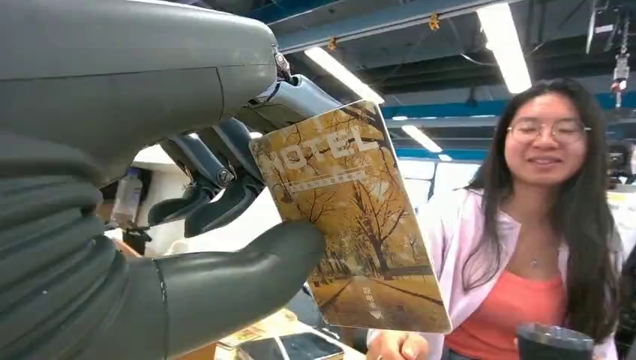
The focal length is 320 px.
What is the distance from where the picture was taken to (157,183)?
0.940 m

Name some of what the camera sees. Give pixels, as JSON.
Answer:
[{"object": "person", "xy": [539, 225]}]
